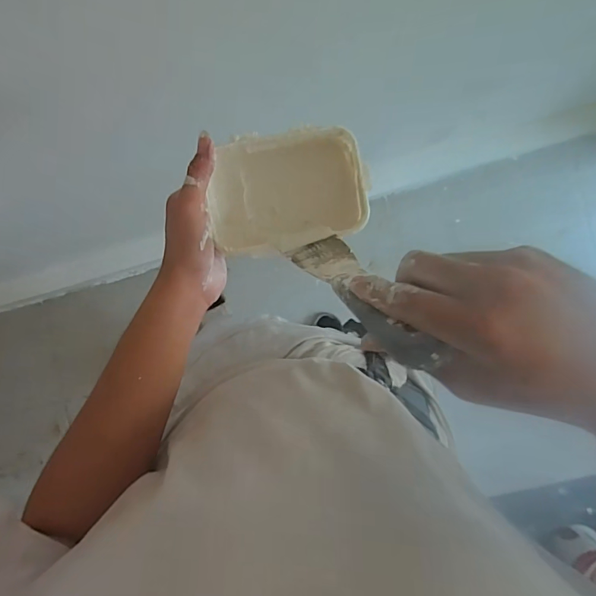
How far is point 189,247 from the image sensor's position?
0.35 meters

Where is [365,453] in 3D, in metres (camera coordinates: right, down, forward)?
(0.042, 0.100, 0.297)

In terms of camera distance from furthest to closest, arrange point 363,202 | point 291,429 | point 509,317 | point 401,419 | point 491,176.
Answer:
point 491,176, point 363,202, point 401,419, point 291,429, point 509,317

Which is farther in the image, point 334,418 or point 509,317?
point 334,418

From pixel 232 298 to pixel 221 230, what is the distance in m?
1.00

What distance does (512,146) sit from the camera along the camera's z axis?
142.8cm

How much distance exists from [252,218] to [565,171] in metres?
1.46

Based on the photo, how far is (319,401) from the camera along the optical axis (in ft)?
1.16

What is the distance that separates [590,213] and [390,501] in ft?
5.53

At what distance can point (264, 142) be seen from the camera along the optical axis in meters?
0.39

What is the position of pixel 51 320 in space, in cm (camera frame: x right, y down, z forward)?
(-91.7, 8.3, 159.0)

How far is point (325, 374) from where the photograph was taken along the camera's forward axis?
0.38 meters

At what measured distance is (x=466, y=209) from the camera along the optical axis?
5.039ft

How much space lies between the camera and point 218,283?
396 mm

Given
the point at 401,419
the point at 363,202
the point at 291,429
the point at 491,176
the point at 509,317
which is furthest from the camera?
the point at 491,176

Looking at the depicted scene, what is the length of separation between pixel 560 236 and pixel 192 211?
64.70 inches

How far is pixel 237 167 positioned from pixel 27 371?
1.57 meters

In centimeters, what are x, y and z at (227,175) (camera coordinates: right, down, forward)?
(-6.6, -11.2, 39.9)

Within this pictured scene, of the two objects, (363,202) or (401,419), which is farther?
(363,202)

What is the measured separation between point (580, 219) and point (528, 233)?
0.577 ft

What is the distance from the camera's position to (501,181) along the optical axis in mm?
1491

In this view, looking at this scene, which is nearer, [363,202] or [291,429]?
[291,429]

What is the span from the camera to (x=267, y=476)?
0.27 metres
